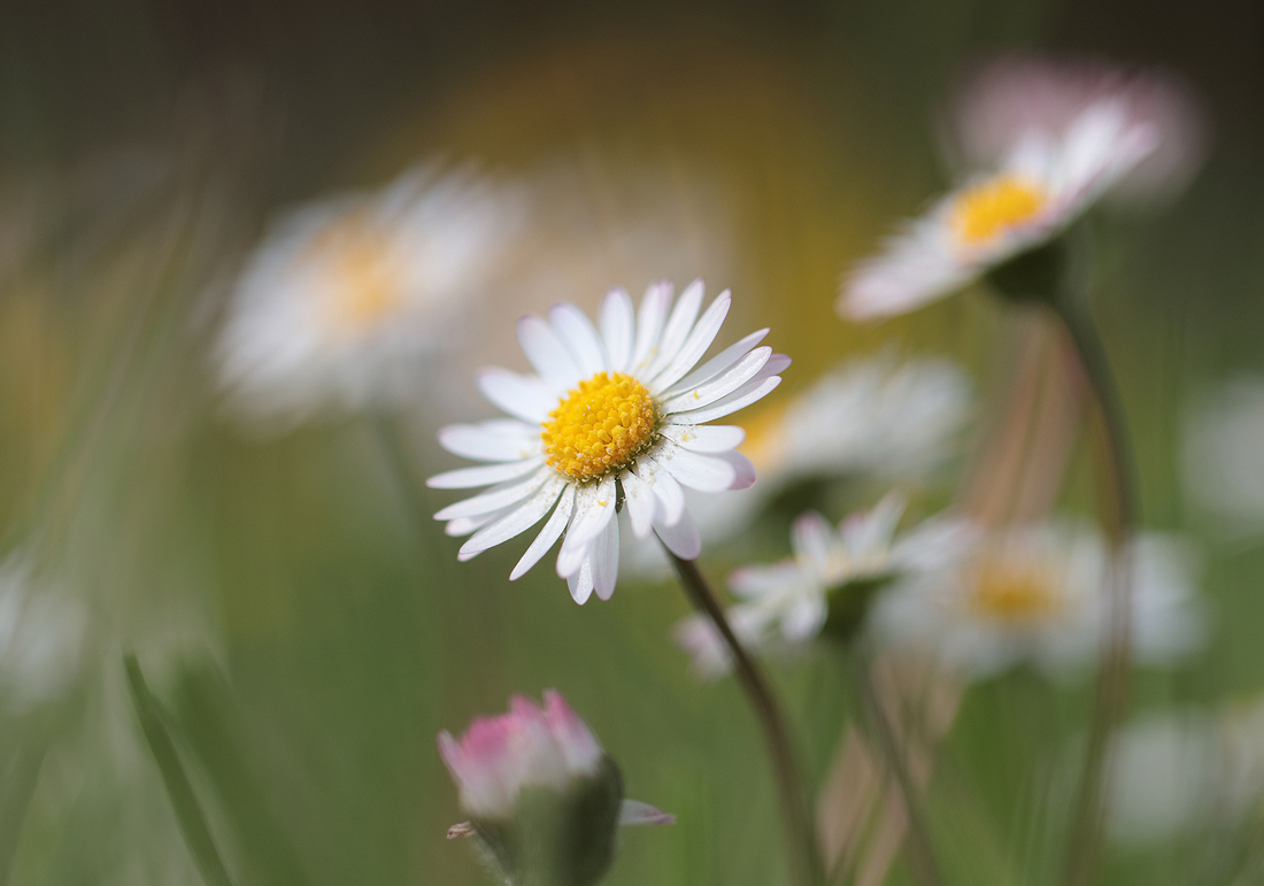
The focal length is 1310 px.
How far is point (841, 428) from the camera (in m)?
0.110
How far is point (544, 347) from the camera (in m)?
0.090
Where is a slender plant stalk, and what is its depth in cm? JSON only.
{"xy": [770, 729], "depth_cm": 7.4}
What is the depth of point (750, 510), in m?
0.114
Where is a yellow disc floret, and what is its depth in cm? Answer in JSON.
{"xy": [601, 426], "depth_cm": 8.1}
